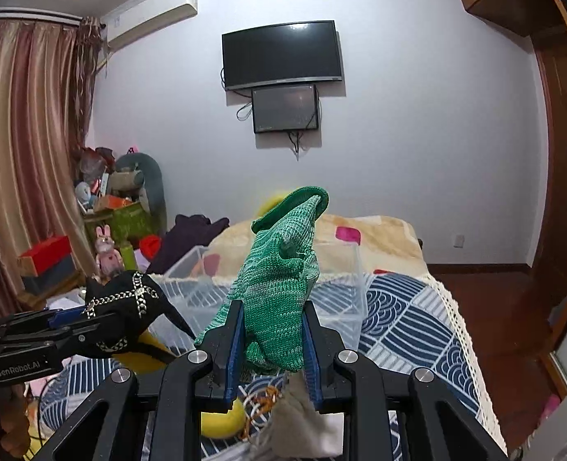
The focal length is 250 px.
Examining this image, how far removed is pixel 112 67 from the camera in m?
1.47

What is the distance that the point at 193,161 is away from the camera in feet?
5.44

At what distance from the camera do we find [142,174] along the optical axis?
61.85 inches

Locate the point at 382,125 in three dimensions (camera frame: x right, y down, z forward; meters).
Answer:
(0.613, -0.649, 1.386)

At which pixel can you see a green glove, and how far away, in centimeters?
(276, 287), 10.7 centimeters

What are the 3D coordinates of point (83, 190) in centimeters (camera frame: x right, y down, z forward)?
(-153.4, -34.4, 150.3)

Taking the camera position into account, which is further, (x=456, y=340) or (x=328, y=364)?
(x=456, y=340)

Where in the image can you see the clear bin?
[341, 304]

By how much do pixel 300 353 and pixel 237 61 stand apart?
66.39 inches

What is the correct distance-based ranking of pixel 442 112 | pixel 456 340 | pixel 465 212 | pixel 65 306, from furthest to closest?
pixel 465 212 > pixel 442 112 > pixel 65 306 > pixel 456 340

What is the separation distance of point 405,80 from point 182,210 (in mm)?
1802

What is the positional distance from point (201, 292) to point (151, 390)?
1.119ft

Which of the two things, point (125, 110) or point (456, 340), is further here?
point (125, 110)

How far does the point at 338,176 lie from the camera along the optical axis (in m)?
1.54

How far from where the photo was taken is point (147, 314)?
0.17 meters

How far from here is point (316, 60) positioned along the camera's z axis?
4.141ft

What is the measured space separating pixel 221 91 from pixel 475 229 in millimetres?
2002

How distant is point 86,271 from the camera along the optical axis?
1.43 m

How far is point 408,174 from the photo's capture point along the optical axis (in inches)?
57.19
